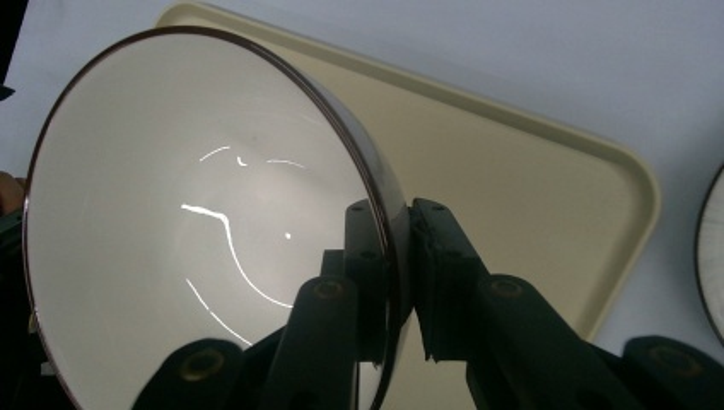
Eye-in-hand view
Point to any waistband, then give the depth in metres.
Waistband not found
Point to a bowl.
(195, 231)
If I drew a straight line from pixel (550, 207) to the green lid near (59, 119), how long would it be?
Not found
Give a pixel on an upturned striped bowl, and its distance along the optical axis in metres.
Not visible
